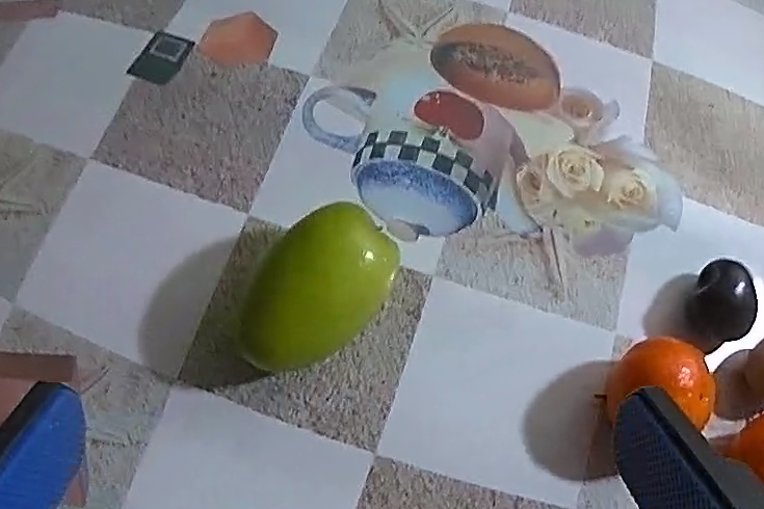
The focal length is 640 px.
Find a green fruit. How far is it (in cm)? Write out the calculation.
Position in the image: (323, 282)
Opposite edges: (245, 358), (378, 226)
Size in the image = sqrt((378 - 245)**2 + (358 - 226)**2) = 187 px
True size ~ 5.4 cm
Depth = focal length * true size / size in the image = 640 * 5.4 / 187 = 18.5 cm
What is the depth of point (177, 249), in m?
0.213
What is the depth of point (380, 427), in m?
0.188
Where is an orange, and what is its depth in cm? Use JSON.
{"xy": [670, 366], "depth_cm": 16.6}
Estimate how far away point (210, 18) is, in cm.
25.7
